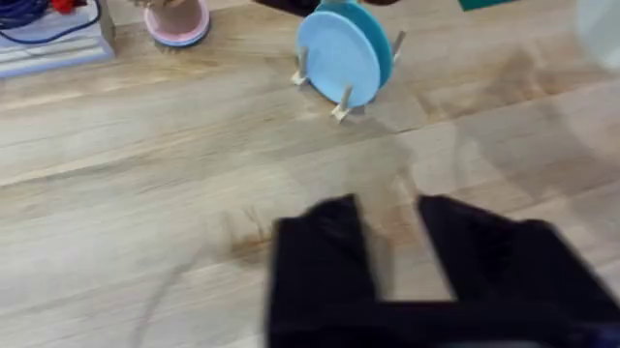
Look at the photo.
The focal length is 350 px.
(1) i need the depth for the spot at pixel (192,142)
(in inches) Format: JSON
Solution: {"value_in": 16.7}
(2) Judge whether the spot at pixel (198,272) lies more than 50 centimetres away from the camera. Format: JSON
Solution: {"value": false}
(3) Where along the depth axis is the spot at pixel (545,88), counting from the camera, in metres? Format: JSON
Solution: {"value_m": 0.490}
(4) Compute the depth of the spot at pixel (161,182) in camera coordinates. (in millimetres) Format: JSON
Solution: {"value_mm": 408}
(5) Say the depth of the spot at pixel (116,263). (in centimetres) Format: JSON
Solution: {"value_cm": 38.1}
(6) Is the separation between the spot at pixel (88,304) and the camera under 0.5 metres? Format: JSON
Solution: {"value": true}
